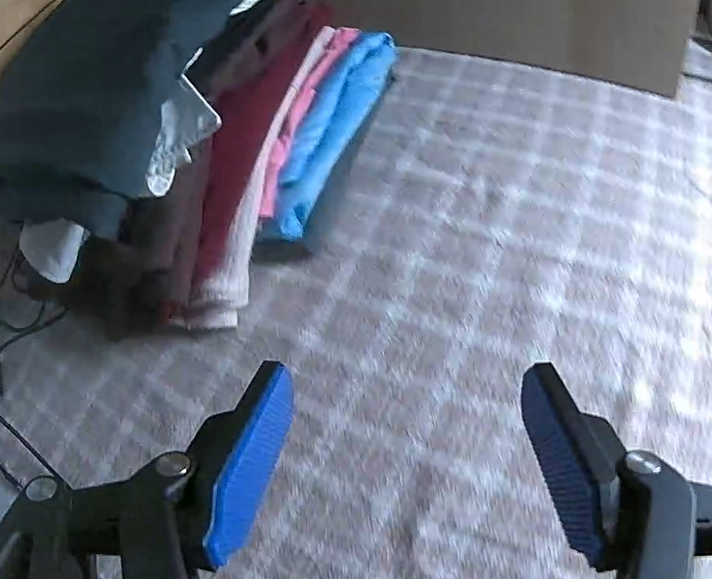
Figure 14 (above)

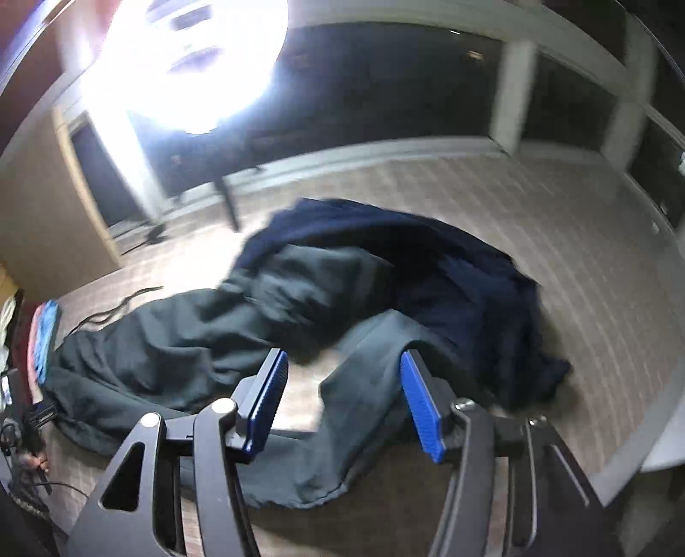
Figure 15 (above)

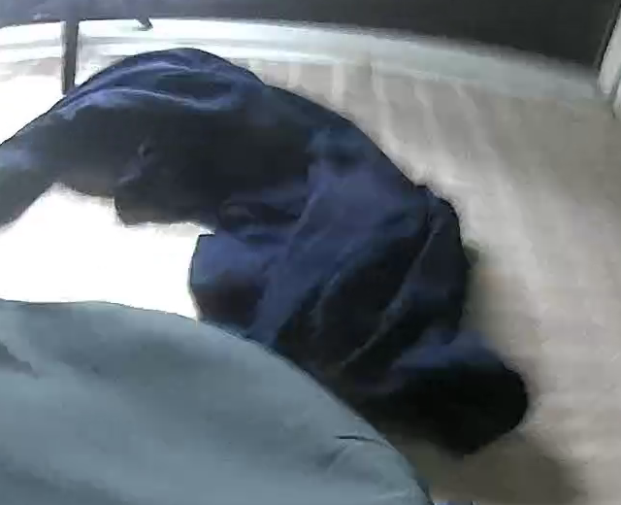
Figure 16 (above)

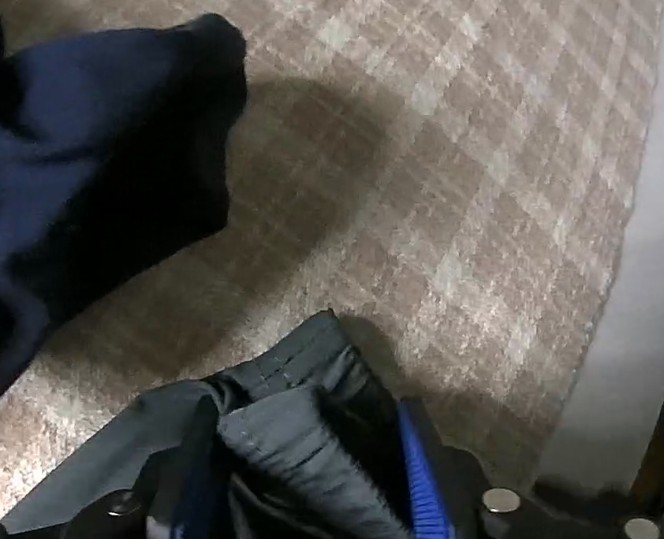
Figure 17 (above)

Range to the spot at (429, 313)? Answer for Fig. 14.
31.6 centimetres.

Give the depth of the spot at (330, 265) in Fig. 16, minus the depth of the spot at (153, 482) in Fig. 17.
25.6 centimetres.

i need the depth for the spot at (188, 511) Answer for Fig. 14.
7.0 centimetres.

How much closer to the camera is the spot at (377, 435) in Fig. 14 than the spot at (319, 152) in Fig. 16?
13.5 centimetres.

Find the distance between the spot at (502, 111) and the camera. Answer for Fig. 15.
44.9 centimetres.

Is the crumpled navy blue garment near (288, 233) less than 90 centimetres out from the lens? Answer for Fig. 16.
Yes.

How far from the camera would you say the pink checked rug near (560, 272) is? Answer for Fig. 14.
30.6 centimetres.

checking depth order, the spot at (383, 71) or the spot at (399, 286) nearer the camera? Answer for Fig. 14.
The spot at (399, 286).

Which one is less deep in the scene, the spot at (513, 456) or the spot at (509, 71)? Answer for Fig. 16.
The spot at (513, 456).

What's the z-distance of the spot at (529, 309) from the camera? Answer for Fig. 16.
38.8 centimetres.

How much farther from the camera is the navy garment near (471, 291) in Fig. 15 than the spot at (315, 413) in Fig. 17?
16.7 centimetres.

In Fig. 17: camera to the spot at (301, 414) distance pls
9.8 centimetres.

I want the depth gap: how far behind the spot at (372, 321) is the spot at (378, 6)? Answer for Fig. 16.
38.0 centimetres.

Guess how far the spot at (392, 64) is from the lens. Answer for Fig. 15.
35.9 centimetres.

